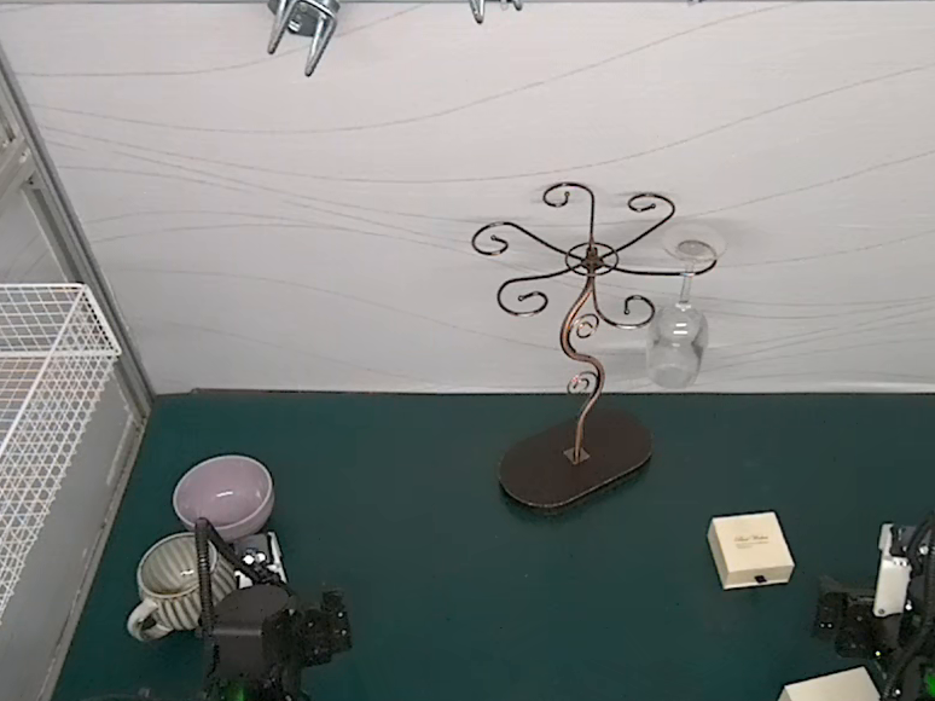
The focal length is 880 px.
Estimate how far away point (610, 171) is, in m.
1.010
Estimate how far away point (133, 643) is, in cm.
95.3
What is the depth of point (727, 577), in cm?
103.6
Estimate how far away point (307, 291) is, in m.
1.115
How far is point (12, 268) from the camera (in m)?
0.965
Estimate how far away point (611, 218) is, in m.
0.984
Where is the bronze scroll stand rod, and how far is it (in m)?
(598, 387), 1.076 m
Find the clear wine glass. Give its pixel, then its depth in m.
(681, 334), 0.983 m
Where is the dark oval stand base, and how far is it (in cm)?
(555, 464), 114.3 cm
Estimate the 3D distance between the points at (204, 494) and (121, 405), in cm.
25.5
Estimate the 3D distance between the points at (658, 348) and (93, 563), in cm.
70.9
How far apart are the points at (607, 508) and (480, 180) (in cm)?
42.3
